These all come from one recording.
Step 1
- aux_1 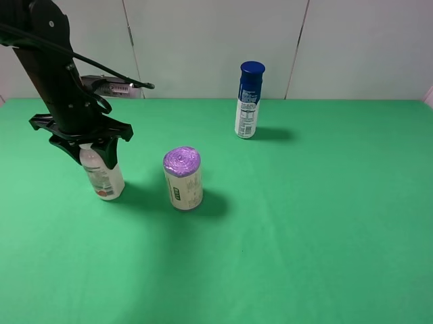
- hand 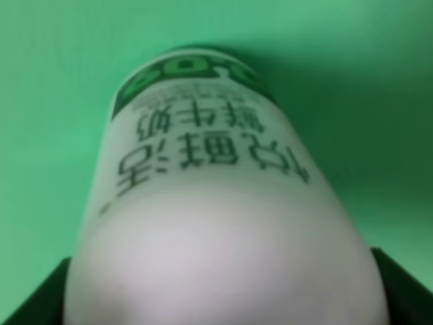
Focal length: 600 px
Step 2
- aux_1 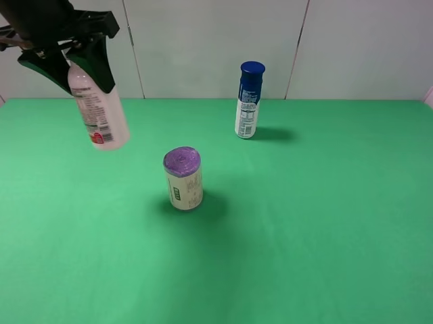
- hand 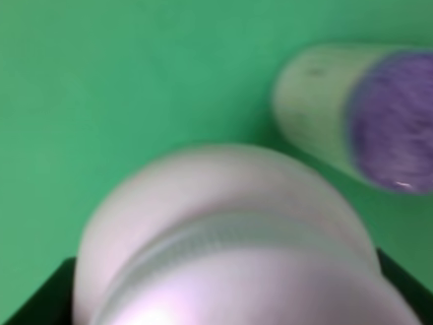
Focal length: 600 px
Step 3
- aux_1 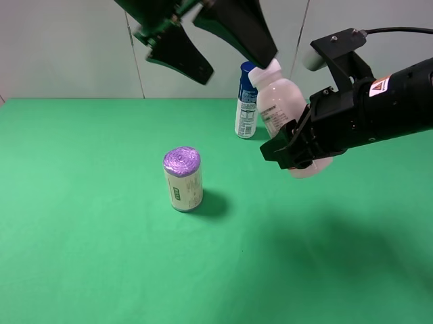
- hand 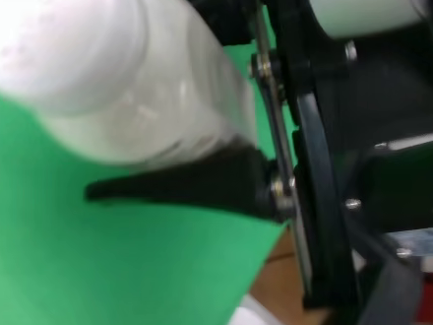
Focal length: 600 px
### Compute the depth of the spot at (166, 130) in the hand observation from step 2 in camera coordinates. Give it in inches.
About 12.8 inches

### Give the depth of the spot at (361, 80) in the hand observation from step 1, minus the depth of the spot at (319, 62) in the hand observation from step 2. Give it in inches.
-5.3 inches

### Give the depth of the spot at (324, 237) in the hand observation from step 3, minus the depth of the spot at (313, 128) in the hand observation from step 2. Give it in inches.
-3.2 inches

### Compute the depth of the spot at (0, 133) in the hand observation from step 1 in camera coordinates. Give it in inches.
About 6.3 inches

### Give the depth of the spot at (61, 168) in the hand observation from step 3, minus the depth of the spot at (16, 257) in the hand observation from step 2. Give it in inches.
2.1 inches

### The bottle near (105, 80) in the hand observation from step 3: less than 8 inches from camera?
Yes

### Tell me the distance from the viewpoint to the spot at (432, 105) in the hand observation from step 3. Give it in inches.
About 7.1 inches

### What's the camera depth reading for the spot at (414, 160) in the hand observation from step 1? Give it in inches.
About 6.8 inches

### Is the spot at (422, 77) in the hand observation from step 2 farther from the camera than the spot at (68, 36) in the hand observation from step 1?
Yes

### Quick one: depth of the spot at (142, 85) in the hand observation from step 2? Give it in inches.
About 12.4 inches

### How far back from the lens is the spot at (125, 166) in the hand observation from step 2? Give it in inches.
About 12.7 inches

